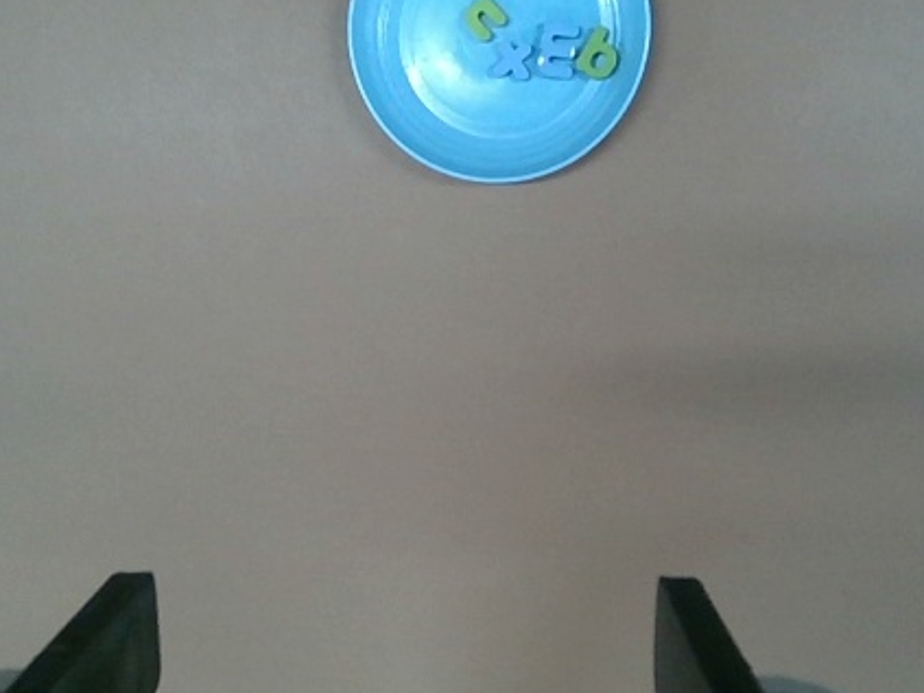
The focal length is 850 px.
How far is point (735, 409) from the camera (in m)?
0.611
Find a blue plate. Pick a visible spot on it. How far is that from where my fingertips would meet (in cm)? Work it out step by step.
Where the fingertips would meet: at (405, 624), depth ≈ 16.4 cm
Blue plate: at (411, 97), depth ≈ 58.1 cm
Ahead = object depth − fingertip depth = 58.1 − 16.4 = 41.7 cm
Right of the fingertips ≈ -2.2 cm
Down from the fingertips ≈ -20.4 cm
Distance = √(ahead² + right² + down²) = √(41.7² + (-2.2)² + (-20.4)²) = 46.5 cm
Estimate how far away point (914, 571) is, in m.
0.621
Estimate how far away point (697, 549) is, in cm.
63.0
